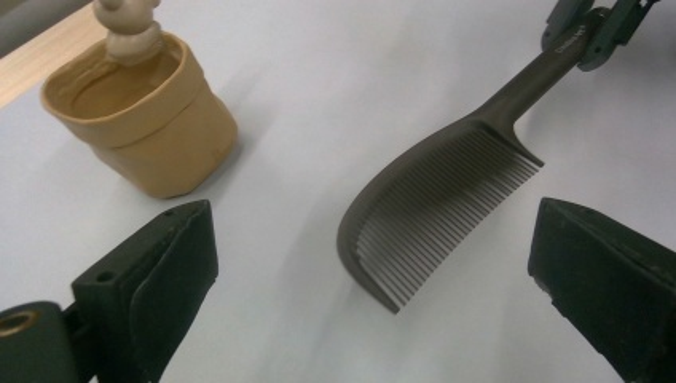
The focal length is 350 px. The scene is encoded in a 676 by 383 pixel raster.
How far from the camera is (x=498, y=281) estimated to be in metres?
0.197

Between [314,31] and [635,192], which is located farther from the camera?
[314,31]

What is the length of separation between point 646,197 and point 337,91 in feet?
0.741

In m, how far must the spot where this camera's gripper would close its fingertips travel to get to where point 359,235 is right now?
0.053

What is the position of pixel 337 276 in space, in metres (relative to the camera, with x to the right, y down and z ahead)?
(-0.001, 0.049, 0.200)

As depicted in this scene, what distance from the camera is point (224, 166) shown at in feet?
0.798

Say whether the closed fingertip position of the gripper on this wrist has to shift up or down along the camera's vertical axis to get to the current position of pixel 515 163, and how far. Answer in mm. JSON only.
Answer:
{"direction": "up", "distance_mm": 22}

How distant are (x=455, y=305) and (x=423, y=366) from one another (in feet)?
0.121

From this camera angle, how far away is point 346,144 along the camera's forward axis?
25.2 cm

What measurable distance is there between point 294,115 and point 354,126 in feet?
0.158

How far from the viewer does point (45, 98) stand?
0.570 feet

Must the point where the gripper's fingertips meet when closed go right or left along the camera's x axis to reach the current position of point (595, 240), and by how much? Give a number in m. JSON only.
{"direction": "right", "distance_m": 0.044}

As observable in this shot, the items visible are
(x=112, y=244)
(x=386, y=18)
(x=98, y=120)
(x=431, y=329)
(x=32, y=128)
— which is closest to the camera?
(x=98, y=120)

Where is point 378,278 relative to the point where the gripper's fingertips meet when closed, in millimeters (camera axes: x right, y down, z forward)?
(9, 32, 46)

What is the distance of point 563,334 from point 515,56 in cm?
23.0

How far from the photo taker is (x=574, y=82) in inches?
11.09

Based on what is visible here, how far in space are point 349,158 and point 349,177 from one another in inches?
0.64

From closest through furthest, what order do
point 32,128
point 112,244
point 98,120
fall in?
point 98,120 → point 112,244 → point 32,128

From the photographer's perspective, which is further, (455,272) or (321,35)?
(321,35)

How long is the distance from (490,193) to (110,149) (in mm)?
194

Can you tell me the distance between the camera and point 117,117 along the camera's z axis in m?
0.166

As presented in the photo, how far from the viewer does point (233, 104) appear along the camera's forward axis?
276 millimetres

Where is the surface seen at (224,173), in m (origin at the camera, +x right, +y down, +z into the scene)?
(-0.080, -0.013, 0.240)

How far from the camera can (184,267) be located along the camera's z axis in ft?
0.249

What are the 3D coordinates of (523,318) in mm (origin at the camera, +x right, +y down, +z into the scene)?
(100, 68, 186)

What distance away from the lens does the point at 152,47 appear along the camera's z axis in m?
0.197

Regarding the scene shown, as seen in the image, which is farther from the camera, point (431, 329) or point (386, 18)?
point (386, 18)
